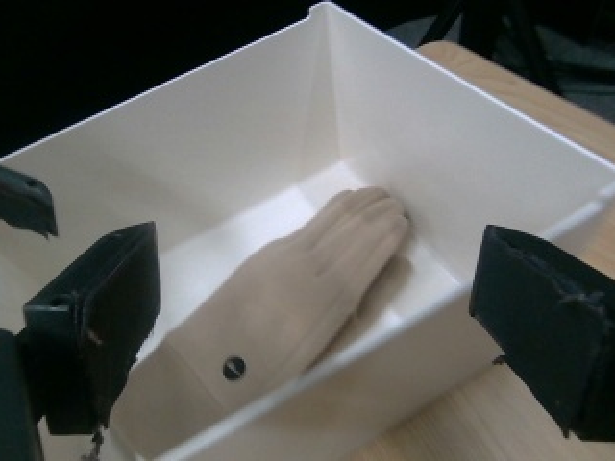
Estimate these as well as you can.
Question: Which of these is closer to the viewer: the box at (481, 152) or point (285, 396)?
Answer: point (285, 396)

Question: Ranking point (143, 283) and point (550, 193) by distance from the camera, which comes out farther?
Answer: point (550, 193)

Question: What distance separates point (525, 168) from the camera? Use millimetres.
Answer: 196 mm

